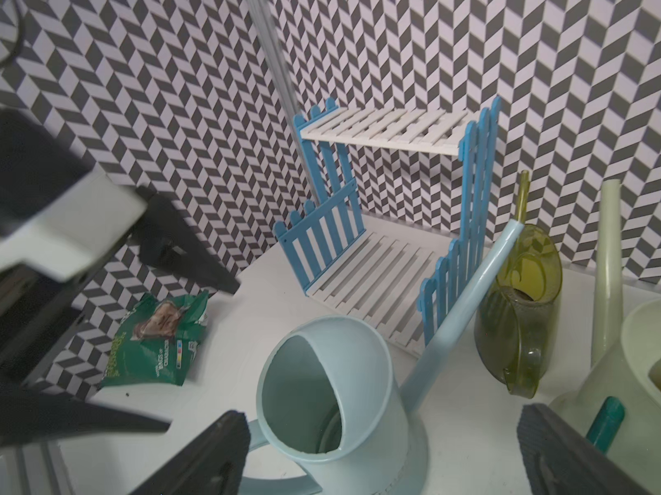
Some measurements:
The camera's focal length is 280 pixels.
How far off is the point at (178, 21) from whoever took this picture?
56.4 cm.

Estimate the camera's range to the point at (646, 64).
29.8 cm.

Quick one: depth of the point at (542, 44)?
35.2 cm.

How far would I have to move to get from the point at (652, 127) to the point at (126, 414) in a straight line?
59.8 cm.

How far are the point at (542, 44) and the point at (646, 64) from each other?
11.7 cm.

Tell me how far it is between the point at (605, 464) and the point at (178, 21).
75.7 cm.

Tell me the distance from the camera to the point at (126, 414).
17.0 cm.

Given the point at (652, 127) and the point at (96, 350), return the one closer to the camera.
The point at (652, 127).

